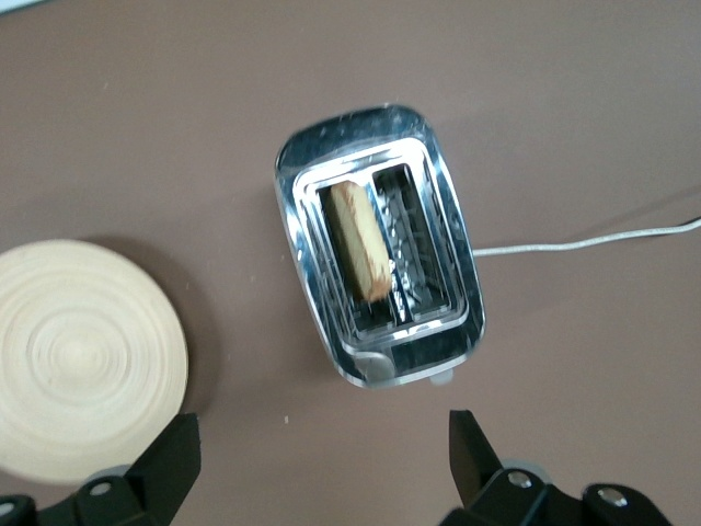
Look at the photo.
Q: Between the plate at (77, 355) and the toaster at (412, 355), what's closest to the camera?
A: The toaster
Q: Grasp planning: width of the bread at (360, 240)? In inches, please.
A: Around 1.4in
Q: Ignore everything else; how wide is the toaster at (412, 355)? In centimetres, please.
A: Around 15.7cm
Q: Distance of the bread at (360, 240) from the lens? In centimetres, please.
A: Around 36.9cm
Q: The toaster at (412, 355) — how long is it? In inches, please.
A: Around 9.8in
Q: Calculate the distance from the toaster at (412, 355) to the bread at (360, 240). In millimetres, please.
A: Around 117mm
